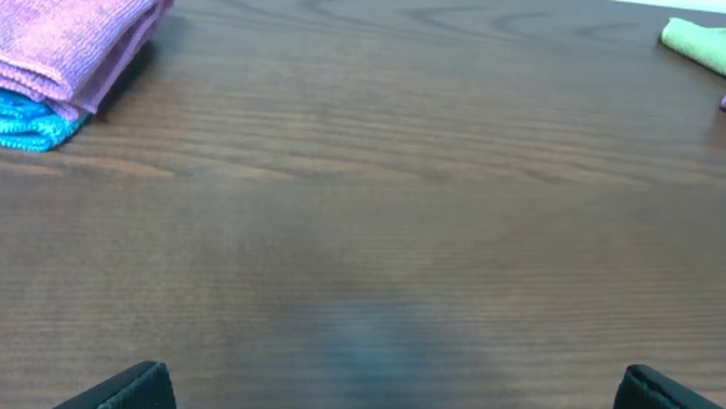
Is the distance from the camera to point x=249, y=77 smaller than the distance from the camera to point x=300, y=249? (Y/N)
N.
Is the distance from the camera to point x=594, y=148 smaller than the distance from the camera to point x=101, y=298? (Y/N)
N.
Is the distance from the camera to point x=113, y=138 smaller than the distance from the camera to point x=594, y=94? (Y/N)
Y.
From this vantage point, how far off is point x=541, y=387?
The camera sees point x=541, y=387 at a depth of 23.5 centimetres.
